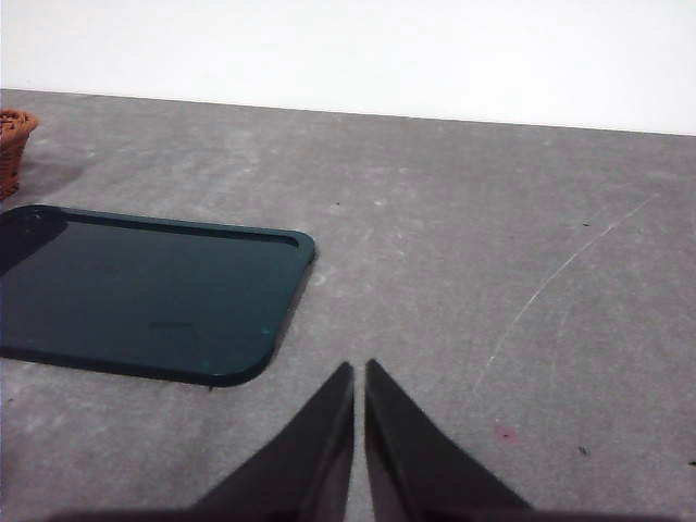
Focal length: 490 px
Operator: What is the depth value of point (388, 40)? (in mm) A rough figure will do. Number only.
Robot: 646
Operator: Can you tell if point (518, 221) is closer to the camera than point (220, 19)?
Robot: Yes
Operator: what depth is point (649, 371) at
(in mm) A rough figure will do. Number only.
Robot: 290
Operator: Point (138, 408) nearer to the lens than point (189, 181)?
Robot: Yes
